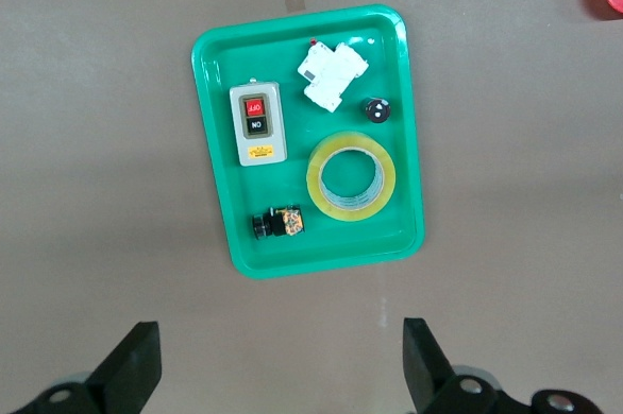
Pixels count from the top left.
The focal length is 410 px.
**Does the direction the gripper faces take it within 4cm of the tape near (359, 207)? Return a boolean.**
false

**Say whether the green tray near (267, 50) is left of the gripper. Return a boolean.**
true

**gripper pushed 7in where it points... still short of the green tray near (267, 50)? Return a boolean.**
true

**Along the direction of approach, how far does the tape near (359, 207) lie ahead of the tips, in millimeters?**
about 366mm

